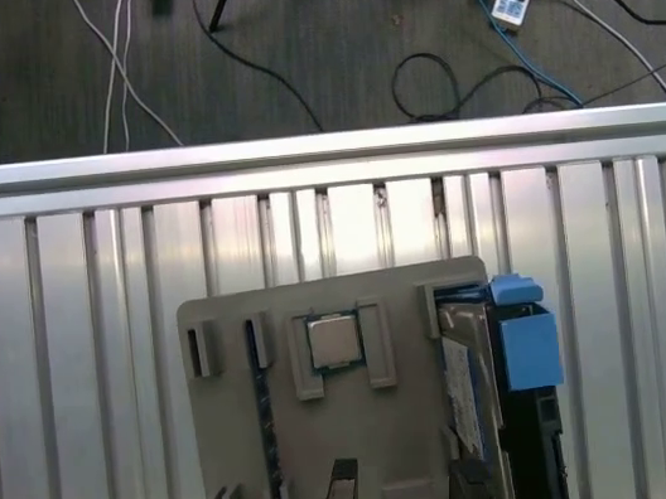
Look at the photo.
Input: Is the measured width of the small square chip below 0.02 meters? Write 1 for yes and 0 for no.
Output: 0
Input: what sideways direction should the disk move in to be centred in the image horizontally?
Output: Left
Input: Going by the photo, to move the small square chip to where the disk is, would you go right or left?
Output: Right
